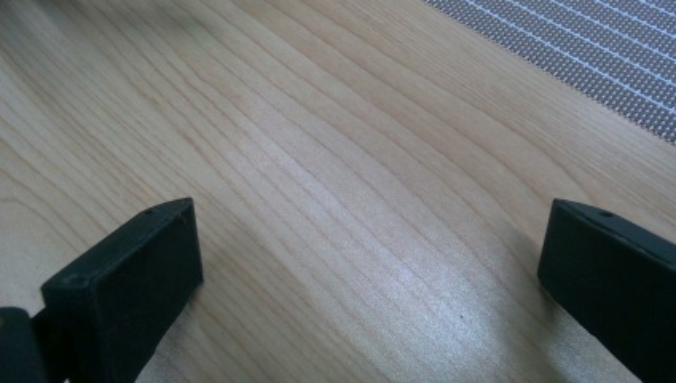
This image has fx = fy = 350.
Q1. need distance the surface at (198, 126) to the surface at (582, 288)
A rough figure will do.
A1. 5 inches

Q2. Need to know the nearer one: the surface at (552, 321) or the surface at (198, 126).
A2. The surface at (552, 321)

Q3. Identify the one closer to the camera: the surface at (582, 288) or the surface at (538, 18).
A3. The surface at (582, 288)

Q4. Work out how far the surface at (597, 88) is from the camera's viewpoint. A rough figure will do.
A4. 5 inches

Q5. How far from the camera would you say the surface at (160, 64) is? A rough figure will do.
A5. 5 inches

